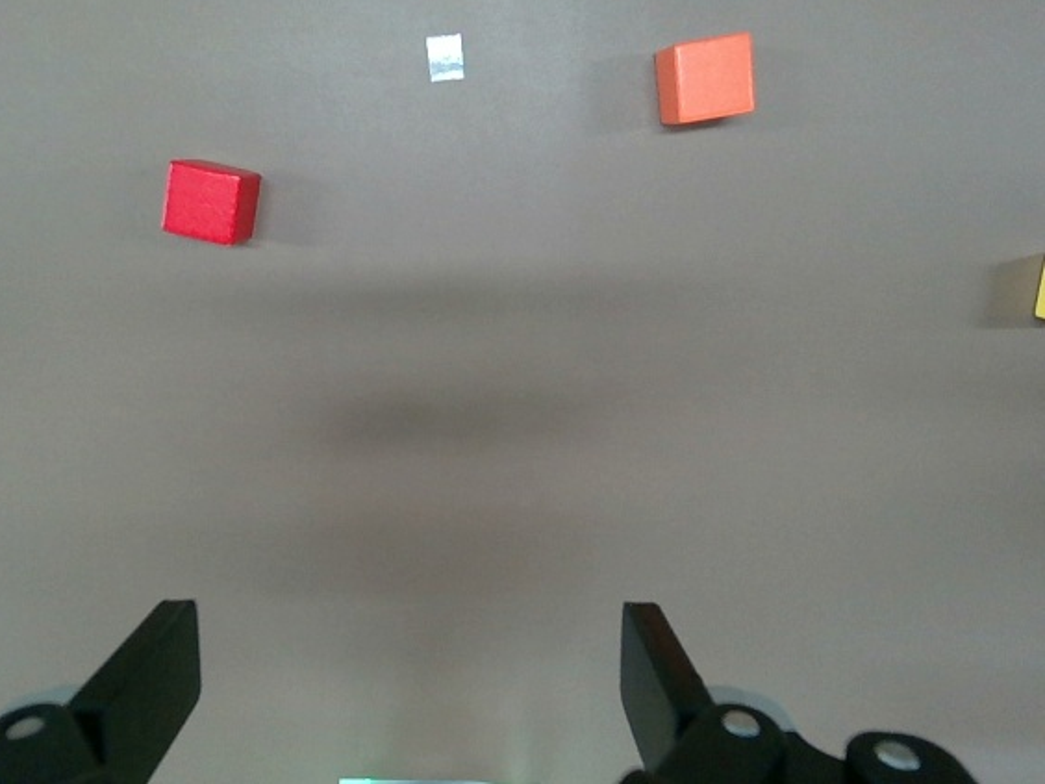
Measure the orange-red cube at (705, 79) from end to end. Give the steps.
Actual size ≈ 6.2 cm
Edges: (657, 88), (753, 72)
Size in pixels = √((753 - 657)² + (88 - 72)²) = 97 px
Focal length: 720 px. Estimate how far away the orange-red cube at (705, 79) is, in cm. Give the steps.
Depth = focal length · actual size / size in pixels = 720 · 6.2 / 97 = 46.0 cm
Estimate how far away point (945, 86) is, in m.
0.506
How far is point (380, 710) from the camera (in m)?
0.658
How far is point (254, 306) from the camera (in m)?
0.552
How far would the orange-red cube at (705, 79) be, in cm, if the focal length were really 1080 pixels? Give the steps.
Depth = focal length · actual size / size in pixels = 1080 · 6.2 / 97 = 69.0 cm
